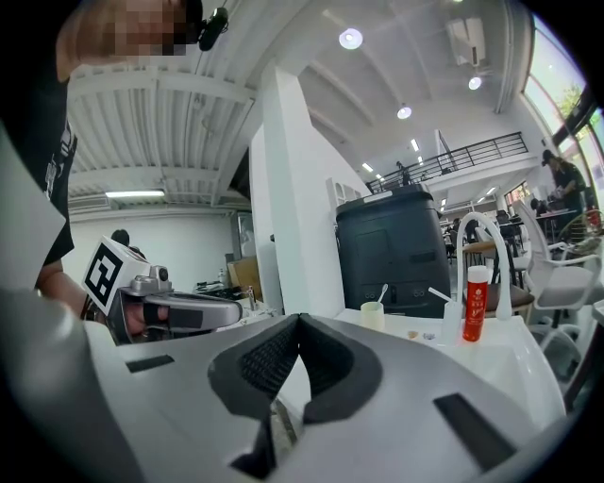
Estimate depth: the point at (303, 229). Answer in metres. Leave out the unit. 0.58
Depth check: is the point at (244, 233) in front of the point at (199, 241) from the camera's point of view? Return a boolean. true
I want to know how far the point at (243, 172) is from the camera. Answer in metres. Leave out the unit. 2.36
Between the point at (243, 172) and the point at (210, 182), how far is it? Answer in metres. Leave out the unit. 0.91
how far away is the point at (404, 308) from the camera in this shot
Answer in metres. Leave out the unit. 0.54
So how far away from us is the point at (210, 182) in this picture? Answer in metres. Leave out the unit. 2.62
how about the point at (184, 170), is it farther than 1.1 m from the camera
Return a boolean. true
